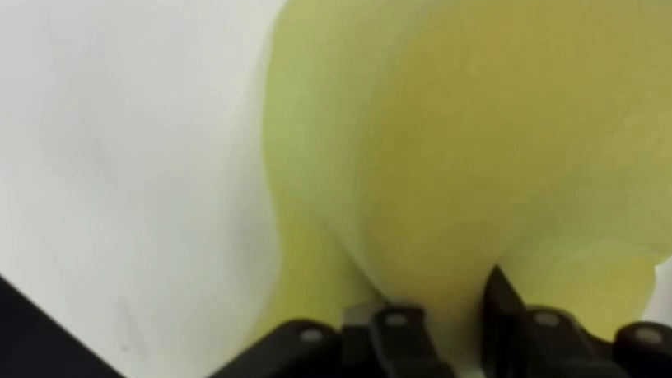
[request] What is the range offset of point 225,44 behind point 614,39?
[reply] 1.9 inches
[request] What is the range offset of point 114,88 behind point 401,211?
[reply] 1.7 inches
[request] please estimate depth for point 178,249
[reply] 7.4 inches
[request] Depth to point 473,29, please.
[reply] 4.6 inches
[request] Tell me if point 354,133 is nearer to the camera than 8 inches. Answer yes or no.
[reply] yes
[request] Roughly how far is point 354,133 from point 401,211 in the actual scene?
[reply] 0.7 inches
